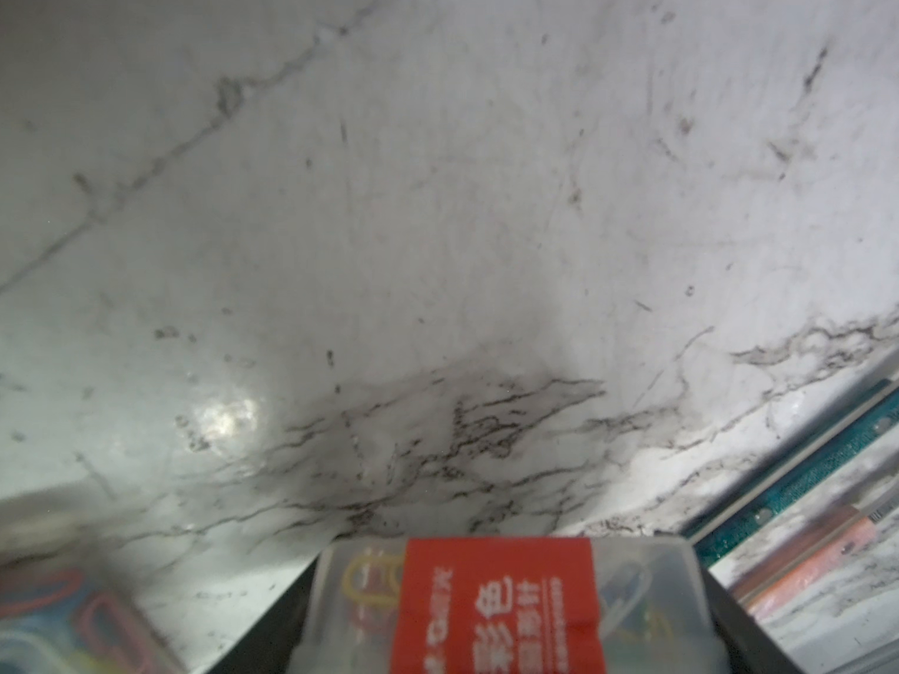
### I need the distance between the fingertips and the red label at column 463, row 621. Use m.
0.039

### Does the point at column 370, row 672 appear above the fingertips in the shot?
no

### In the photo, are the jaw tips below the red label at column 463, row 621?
no

